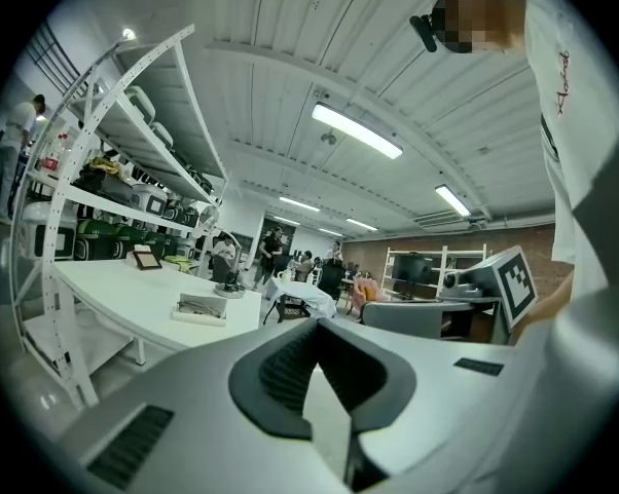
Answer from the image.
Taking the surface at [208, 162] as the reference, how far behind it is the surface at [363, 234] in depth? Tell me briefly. 3.56 m behind.
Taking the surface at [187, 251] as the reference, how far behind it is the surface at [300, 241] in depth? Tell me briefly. 3.17 m behind.
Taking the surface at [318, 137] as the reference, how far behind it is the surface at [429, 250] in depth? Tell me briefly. 1.76 m behind.
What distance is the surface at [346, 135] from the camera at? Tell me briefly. The surface at [346, 135] sits about 1.94 m away.
